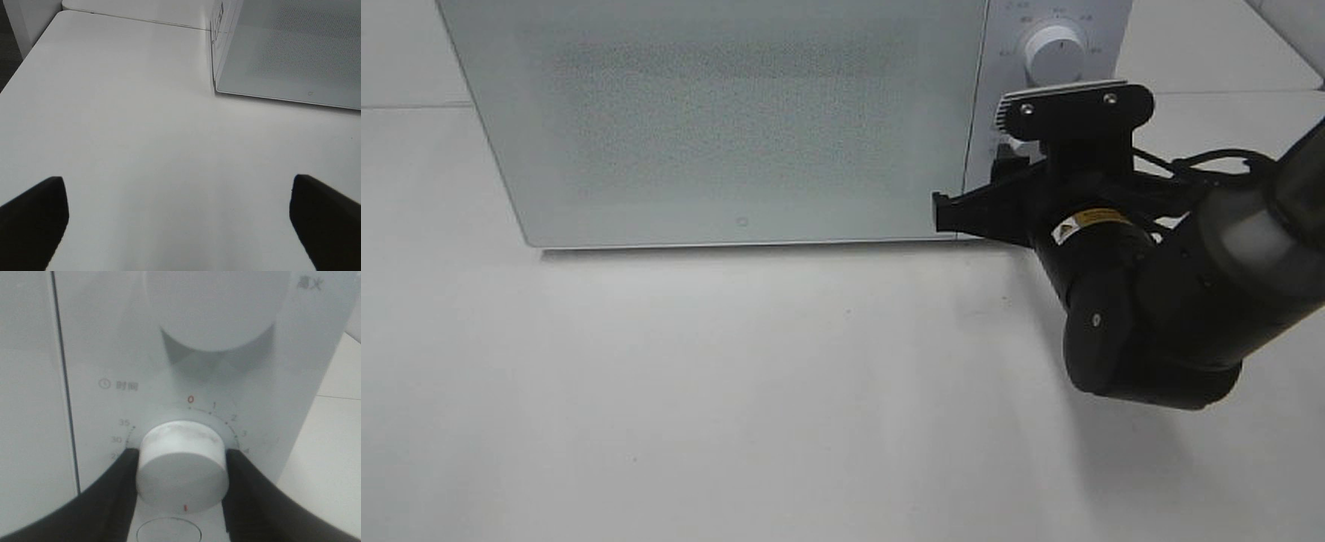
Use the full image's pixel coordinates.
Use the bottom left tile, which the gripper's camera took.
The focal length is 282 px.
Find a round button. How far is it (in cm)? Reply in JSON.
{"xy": [169, 534], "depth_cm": 15.3}
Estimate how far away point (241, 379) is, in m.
0.102
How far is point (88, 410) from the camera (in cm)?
10.8
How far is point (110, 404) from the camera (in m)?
0.107
